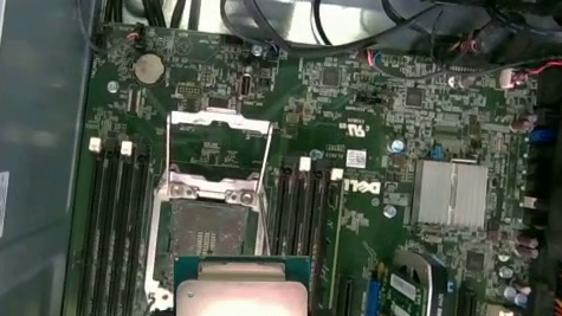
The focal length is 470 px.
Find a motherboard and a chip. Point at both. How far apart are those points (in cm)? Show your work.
Motherboard: pixel (380, 171), depth ~ 31.6 cm
Chip: pixel (414, 95), depth ~ 31.8 cm
Difference across the image ~ 5.7 cm
Depth difference = 31.8 - 31.6 = 0.2 cm
Distance = sqrt(difference across the image**2 + depth difference**2) = sqrt(5.7**2 + 0.2**2) = 5.7 cm
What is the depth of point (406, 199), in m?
0.315
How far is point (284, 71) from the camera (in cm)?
31.9
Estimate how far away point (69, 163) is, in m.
0.301
